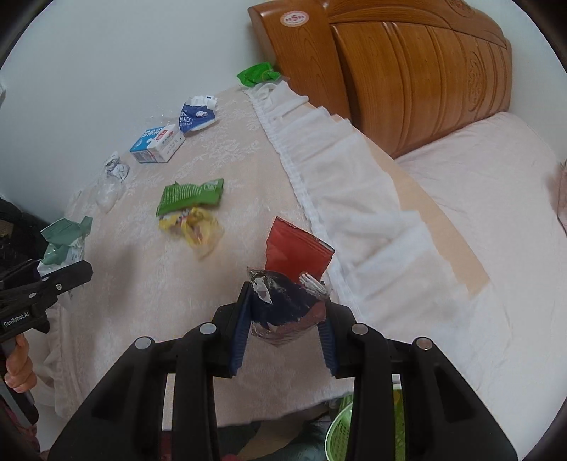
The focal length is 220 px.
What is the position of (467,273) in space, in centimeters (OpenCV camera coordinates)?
(16.4, 3.5, 14.1)

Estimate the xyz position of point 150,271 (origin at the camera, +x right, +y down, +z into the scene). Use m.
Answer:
(-0.162, 0.045, 0.231)

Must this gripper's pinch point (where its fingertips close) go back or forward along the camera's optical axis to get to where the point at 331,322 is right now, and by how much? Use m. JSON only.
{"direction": "back", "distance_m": 0.046}

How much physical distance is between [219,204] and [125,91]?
41.4 cm

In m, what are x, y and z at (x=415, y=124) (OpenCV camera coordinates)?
(0.390, -0.322, 0.496)

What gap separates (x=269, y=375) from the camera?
14.8cm

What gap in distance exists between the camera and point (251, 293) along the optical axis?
102 mm

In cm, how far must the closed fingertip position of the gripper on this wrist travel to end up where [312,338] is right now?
5.6

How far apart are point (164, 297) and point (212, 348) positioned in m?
0.17

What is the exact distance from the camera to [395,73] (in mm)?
367

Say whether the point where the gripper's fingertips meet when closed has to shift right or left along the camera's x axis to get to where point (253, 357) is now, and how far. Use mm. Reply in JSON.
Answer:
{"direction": "left", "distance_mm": 25}

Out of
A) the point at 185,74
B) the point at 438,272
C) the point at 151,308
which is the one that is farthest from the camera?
the point at 185,74

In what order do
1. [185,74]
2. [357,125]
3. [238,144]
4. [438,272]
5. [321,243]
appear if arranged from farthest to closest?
1. [357,125]
2. [185,74]
3. [238,144]
4. [438,272]
5. [321,243]

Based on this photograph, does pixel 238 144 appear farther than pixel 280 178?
Yes

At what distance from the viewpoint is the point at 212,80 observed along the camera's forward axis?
404 millimetres

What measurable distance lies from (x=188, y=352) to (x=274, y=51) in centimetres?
46.4

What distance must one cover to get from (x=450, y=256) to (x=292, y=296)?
155 mm

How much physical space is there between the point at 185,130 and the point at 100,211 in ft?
0.82

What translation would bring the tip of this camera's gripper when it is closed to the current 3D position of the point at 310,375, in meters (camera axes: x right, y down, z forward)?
(0.020, 0.071, 0.012)

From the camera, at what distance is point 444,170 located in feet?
1.75

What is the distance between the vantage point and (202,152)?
319 millimetres

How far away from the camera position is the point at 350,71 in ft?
1.16

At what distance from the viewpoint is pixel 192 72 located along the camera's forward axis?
367 millimetres

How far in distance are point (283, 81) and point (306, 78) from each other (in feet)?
0.18

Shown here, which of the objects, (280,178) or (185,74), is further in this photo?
(185,74)

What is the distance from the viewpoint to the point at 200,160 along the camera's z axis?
309 millimetres

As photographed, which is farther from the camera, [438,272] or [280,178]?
[280,178]
